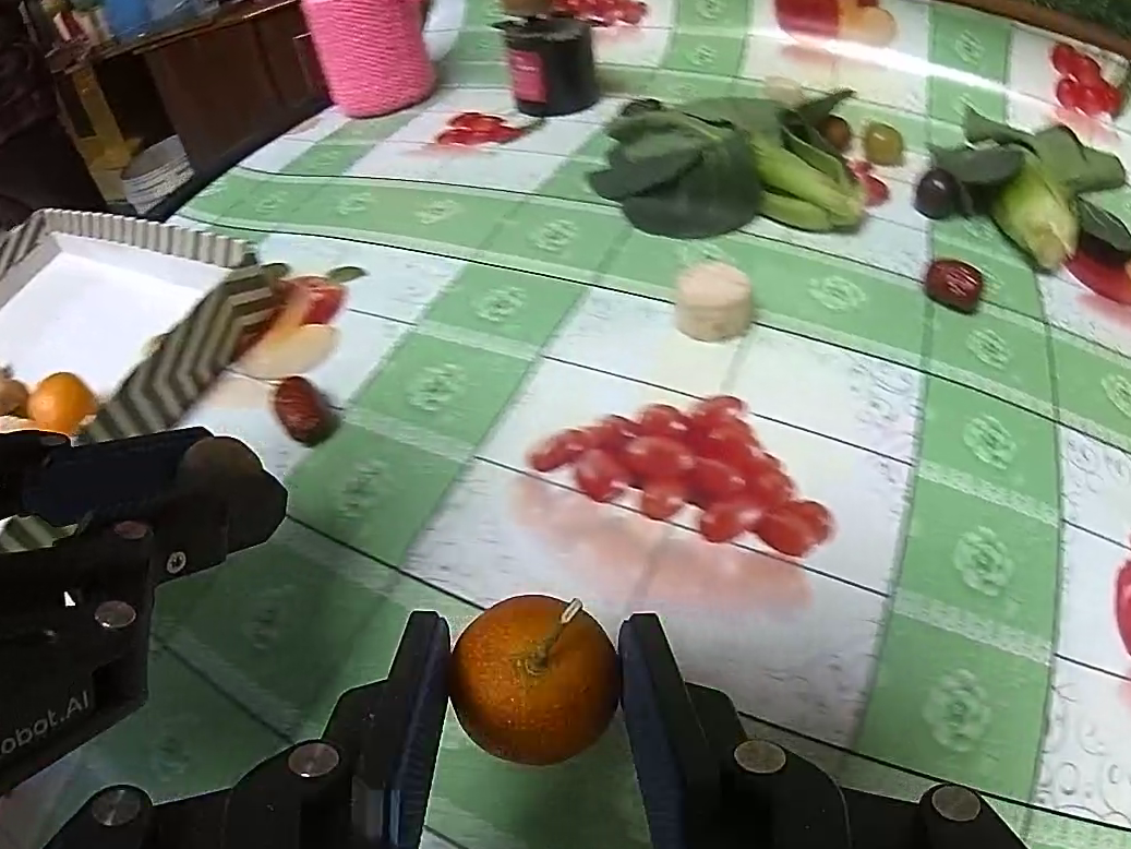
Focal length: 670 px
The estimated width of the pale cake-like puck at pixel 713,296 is 0.027 m.
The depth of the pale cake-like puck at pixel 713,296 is 0.223 m.
